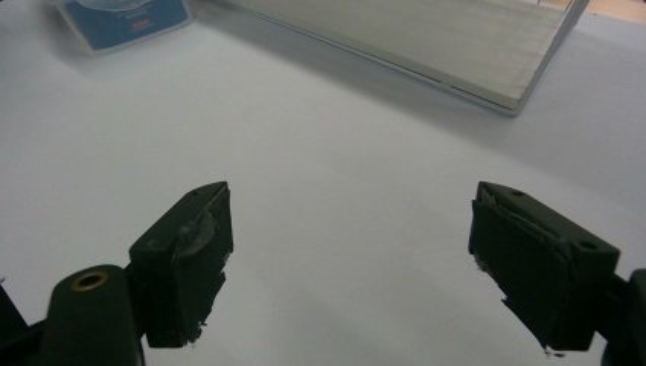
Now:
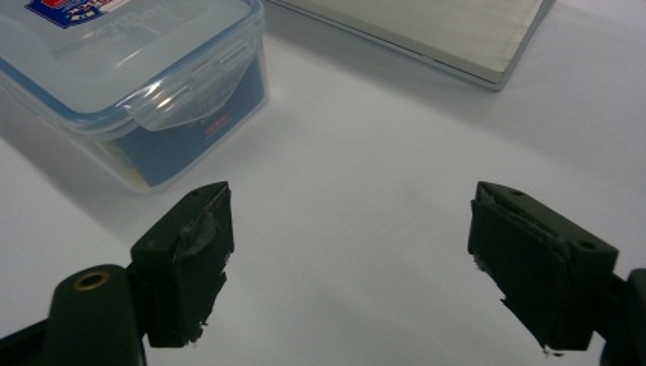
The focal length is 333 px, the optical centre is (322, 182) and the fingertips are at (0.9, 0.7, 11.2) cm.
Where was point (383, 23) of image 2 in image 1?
[400, 51]
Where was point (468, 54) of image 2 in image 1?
[484, 81]
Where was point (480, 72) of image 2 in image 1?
[496, 98]
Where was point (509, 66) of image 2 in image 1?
[525, 93]
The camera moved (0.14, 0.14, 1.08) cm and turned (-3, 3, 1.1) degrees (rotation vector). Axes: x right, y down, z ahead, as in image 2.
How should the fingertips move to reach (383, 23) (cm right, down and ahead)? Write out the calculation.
Match in image 1: (400, 51)
Lens distortion: small
Corrected for the turn = (400, 51) rotated by (3, -3, -1.1) degrees = (381, 31)
Disparity in y = 31 - 23 = 8 px, too small to triangulate
Depth: about 26.5 cm
Right of the camera: about 4.9 cm
Down from the camera: about -12.8 cm
Offset = (right, down, depth) - fingertips = (4.9, -12.8, 26.5) - (0.9, 0.7, 11.2) = (4.0, -13.5, 15.3) cm
Between the fingers? no
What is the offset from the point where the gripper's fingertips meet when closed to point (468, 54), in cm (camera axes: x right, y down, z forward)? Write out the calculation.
Match in image 1: (484, 81)
Lens distortion: small
Corrected for the turn = (484, 81) rotated by (3, -3, -1.1) degrees = (463, 61)
Disparity in y = 61 - 54 = 7 px, too small to triangulate
Depth: about 24.3 cm
Right of the camera: about 10.8 cm
Down from the camera: about -9.5 cm
Offset = (right, down, depth) - fingertips = (10.8, -9.5, 24.3) - (0.9, 0.7, 11.2) = (9.9, -10.2, 13.1) cm
Between the fingers? no
